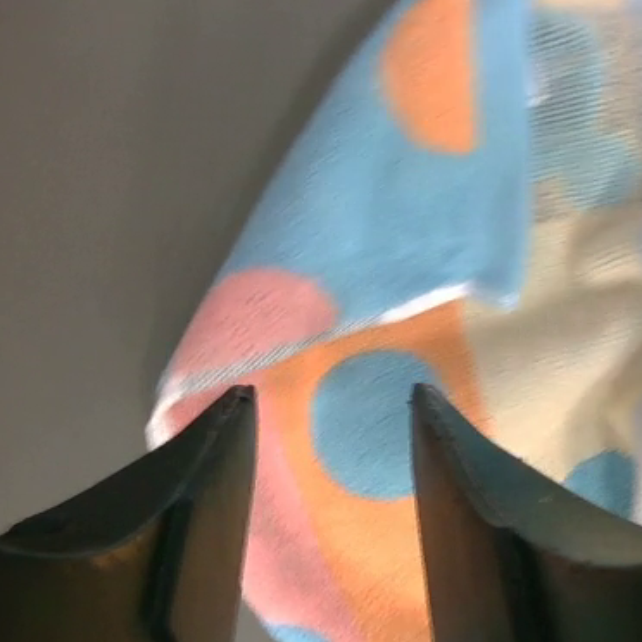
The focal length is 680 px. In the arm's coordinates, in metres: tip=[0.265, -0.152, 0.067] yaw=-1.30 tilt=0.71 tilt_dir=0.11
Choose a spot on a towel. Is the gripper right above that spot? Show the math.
Towel: at (565, 192)
Where the gripper would land: (310, 355)
Gap right in the image ≈ 0.073 m
Gap up in the image ≈ 0.046 m
Image right, in the arm's axes = (cos(yaw), sin(yaw)) = (cos(-1.30), sin(-1.30)) = (0.267, -0.964)
Image up, in the arm's axes = (-sin(yaw), cos(yaw)) = (0.964, 0.267)
Move = gap right * image right + gap up * image up = 0.073 * (0.267, -0.964) + 0.046 * (0.964, 0.267) = (0.064, -0.058) m
Goal = tip + move = (0.265, -0.152) + (0.064, -0.058) = (0.329, -0.210) m
Length of the move = sqrt(0.064^2 + (-0.058)^2) = 0.086 m
Lined up (within 0.02 m)? 0.086 >= 0.02, so no
